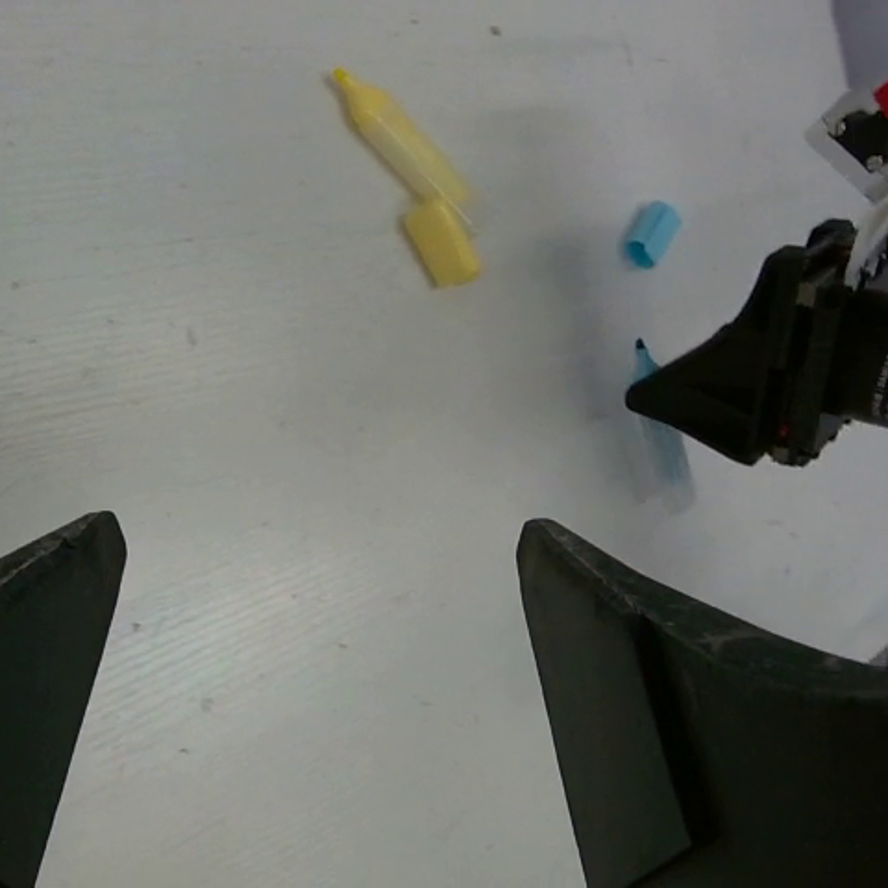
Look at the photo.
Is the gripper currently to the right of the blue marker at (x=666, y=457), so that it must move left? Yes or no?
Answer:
No
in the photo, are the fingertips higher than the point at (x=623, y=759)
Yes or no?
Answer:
Yes
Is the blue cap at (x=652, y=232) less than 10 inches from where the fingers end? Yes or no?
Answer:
No
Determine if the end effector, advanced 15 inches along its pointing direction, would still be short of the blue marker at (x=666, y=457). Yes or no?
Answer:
No
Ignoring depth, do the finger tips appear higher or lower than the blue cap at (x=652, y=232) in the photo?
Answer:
Lower
